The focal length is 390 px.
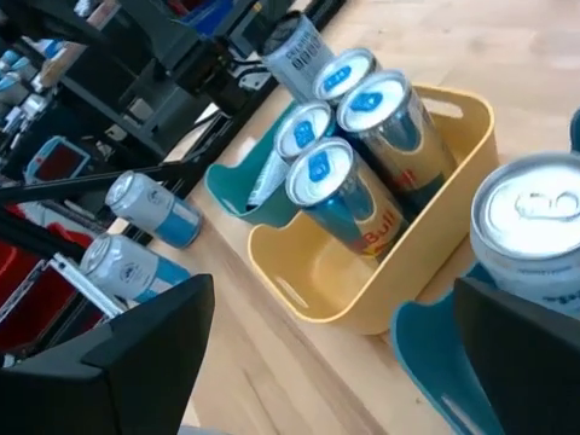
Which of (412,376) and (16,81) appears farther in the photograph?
(16,81)

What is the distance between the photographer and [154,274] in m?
0.48

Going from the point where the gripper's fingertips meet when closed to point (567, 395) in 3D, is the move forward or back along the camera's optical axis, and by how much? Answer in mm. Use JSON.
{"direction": "back", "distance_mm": 42}

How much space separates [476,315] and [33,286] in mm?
1762

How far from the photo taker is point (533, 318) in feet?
0.25

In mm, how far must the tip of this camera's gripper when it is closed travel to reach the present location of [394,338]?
133

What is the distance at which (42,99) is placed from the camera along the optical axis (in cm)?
232.4

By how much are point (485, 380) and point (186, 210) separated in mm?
512

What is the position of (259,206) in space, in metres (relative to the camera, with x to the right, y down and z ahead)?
(-0.030, -0.011, 0.389)

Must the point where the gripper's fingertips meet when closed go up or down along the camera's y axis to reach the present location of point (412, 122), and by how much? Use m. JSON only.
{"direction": "up", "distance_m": 0.080}

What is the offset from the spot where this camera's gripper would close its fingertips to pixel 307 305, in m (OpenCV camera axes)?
(0.002, 0.051, 0.205)

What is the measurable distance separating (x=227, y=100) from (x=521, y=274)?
55.6 cm

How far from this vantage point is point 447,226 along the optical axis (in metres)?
0.28

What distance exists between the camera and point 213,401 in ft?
1.30

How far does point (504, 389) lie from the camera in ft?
0.27

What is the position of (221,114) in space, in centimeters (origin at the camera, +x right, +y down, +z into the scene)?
(-11.8, -17.9, 68.1)

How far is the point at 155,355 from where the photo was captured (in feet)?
0.24

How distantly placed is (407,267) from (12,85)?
2.69 metres

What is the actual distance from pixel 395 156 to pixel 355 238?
0.06 meters

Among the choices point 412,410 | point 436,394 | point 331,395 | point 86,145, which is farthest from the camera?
point 86,145

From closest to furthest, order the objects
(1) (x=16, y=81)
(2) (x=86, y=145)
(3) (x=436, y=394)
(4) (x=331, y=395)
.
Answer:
1. (3) (x=436, y=394)
2. (4) (x=331, y=395)
3. (1) (x=16, y=81)
4. (2) (x=86, y=145)

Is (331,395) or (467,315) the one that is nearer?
(467,315)

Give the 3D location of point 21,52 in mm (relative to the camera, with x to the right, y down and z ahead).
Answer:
(-1718, -1054, 2514)

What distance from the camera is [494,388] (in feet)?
0.28

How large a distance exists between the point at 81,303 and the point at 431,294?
0.60 m

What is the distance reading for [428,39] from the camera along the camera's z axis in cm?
47.4

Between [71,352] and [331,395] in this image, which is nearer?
[71,352]
